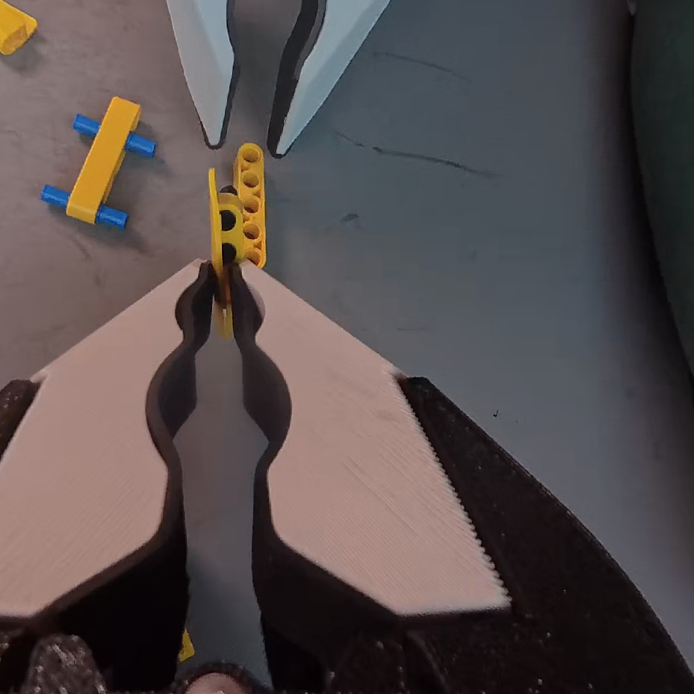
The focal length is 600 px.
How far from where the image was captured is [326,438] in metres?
0.087

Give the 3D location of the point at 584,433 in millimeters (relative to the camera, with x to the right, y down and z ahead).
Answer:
(67, 26, 200)

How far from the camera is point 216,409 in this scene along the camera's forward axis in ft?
0.521

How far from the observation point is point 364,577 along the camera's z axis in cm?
7.0

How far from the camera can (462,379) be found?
18.9cm

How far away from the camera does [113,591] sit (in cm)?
6.3

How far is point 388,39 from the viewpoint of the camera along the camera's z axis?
21.0 centimetres

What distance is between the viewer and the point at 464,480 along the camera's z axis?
8.4 centimetres

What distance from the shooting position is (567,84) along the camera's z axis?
0.234 m

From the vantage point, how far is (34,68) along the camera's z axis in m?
0.161

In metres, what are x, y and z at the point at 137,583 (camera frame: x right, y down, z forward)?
(-0.024, 0.027, 0.065)
